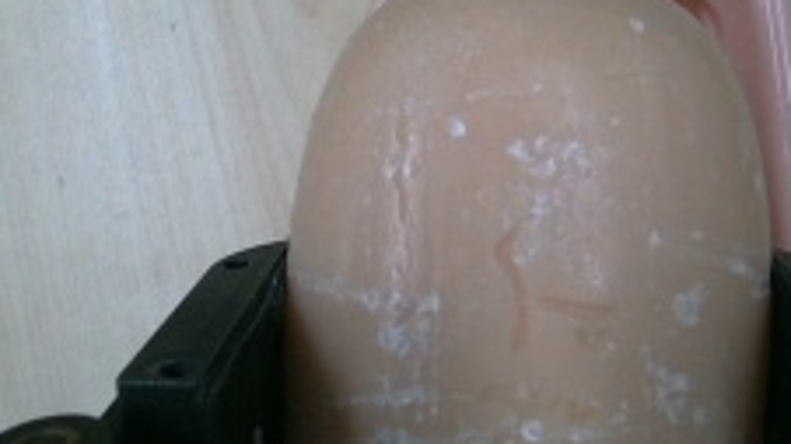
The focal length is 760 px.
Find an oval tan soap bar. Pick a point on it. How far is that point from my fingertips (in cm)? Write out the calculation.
Where the fingertips would meet: pixel (503, 281), depth ≈ 11.2 cm
Oval tan soap bar: pixel (526, 291), depth ≈ 7.2 cm
Ahead = object depth - fingertip depth = 7.2 - 11.2 = -4.0 cm
Right of the fingertips ≈ -0.1 cm
Down from the fingertips ≈ -0.1 cm
Total distance = √(ahead² + right² + down²) = √((-4.0)² + (-0.1)² + (-0.1)²) = 4.0 cm
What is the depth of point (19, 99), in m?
0.180
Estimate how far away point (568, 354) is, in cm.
7.2
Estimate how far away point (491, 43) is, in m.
0.075
